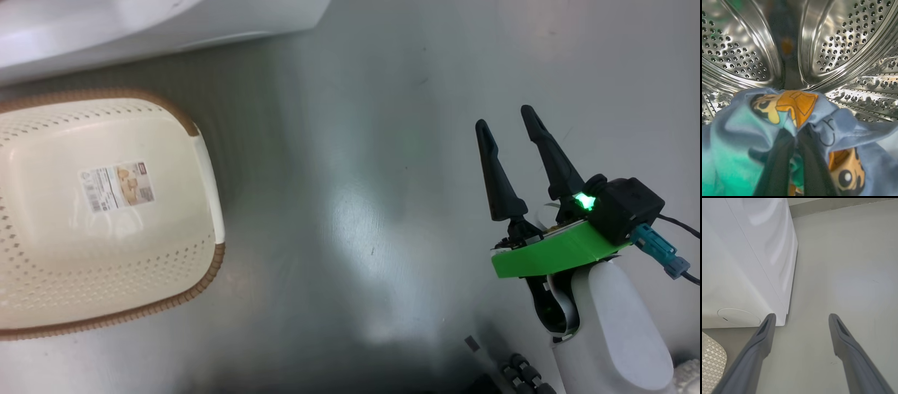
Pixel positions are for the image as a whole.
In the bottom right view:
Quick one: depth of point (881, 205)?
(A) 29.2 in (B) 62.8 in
(A)
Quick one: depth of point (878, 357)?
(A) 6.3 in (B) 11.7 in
(B)
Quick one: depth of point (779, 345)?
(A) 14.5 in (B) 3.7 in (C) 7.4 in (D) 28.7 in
(A)
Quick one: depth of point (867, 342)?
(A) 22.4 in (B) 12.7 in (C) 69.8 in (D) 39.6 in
(B)
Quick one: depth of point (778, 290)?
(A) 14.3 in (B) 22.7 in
(A)
